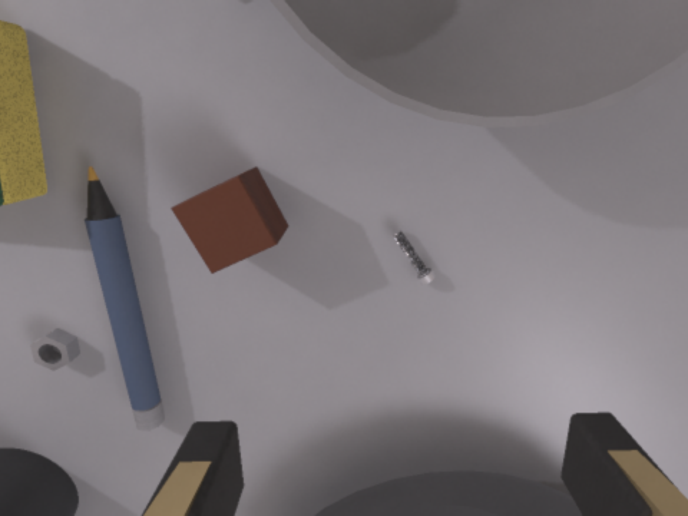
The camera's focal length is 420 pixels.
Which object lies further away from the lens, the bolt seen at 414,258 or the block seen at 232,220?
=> the bolt
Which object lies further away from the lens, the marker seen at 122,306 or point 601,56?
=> the marker seen at 122,306
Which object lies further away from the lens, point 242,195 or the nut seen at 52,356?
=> the nut seen at 52,356
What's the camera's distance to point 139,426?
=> approximately 21.4 centimetres
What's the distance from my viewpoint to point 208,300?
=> approximately 20.5 centimetres
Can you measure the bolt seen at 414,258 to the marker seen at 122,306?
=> approximately 13.1 centimetres
